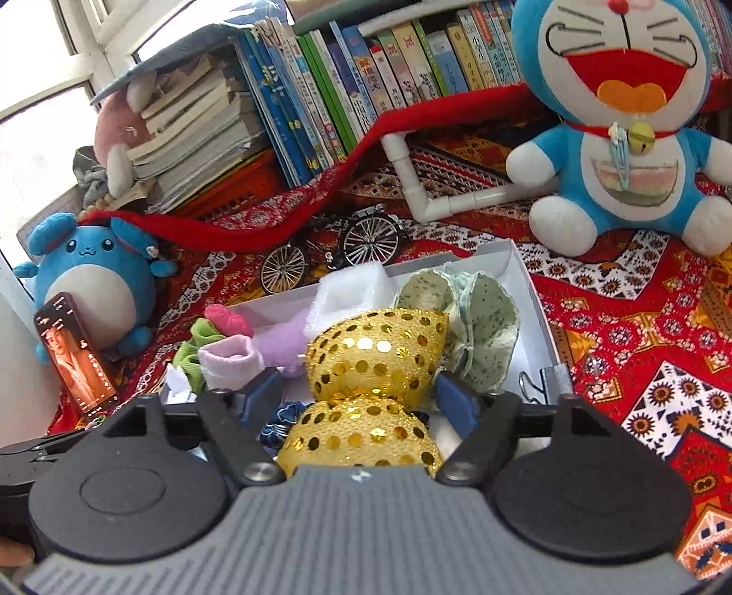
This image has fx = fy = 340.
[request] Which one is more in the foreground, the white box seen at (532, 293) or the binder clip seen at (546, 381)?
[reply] The binder clip
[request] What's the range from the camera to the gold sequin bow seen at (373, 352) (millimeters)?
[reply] 157 mm
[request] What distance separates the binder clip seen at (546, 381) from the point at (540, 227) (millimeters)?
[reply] 147 mm
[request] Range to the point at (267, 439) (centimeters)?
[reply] 18.4 cm
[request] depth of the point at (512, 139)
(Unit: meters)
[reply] 0.326 m
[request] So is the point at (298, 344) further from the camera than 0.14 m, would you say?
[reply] Yep
